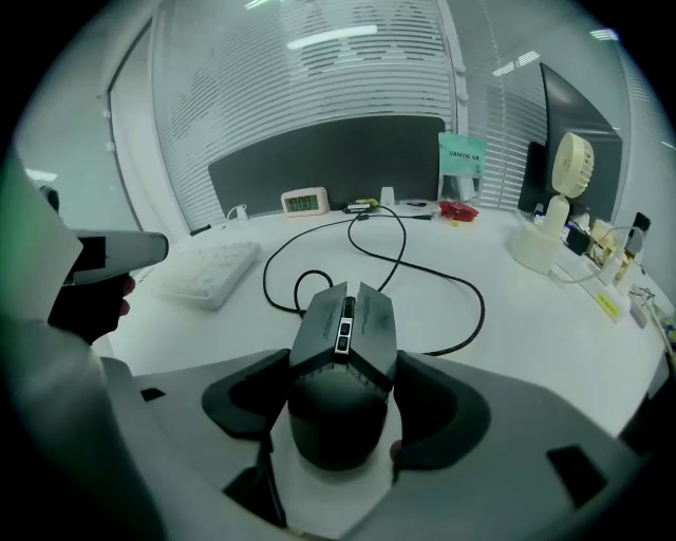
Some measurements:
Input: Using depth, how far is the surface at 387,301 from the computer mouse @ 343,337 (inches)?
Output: About 2 in
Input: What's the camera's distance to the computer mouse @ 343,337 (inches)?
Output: About 4 in
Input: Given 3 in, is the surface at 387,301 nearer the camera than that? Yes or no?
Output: No
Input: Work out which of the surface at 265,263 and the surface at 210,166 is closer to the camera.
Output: The surface at 265,263
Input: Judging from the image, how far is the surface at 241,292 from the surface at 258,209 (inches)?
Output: About 18 in
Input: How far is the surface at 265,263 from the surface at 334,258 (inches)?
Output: About 5 in
